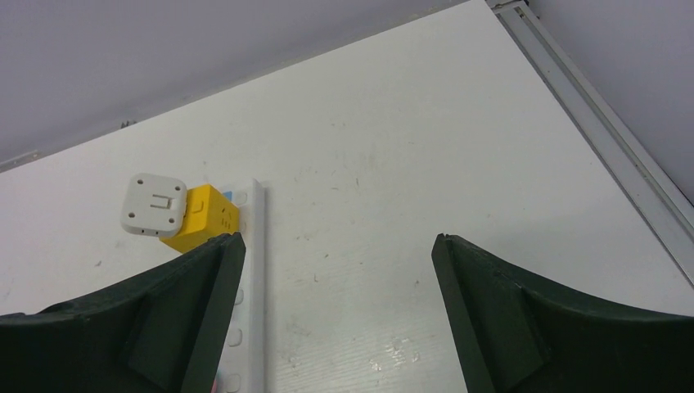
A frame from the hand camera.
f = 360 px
Distance (the white square plug at pixel (155, 205), the aluminium side rail at pixel (597, 140)) - 19.0 inches
Distance (the point at (661, 262), the yellow outlet at pixel (200, 219)) - 17.1 inches
Distance (the point at (493, 295), the point at (380, 226)) - 12.2 inches
Distance (the point at (302, 312), the point at (433, 116)) - 11.5 inches
